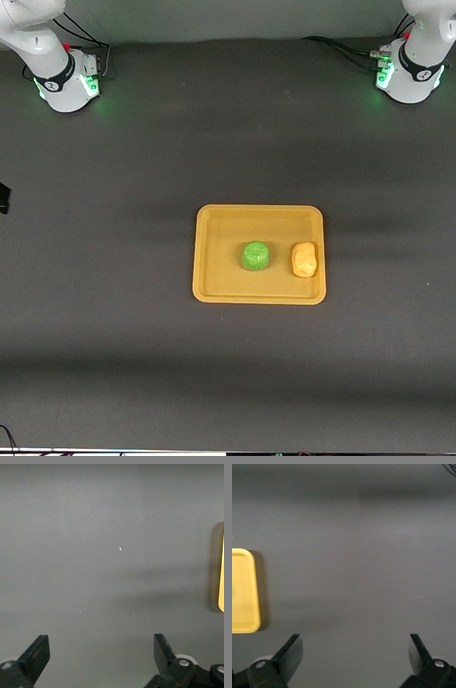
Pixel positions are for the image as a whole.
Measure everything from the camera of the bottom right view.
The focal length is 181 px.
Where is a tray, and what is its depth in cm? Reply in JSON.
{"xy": [241, 622], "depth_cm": 58.5}
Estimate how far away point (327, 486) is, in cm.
53.4
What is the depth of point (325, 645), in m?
0.618
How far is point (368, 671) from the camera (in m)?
0.643
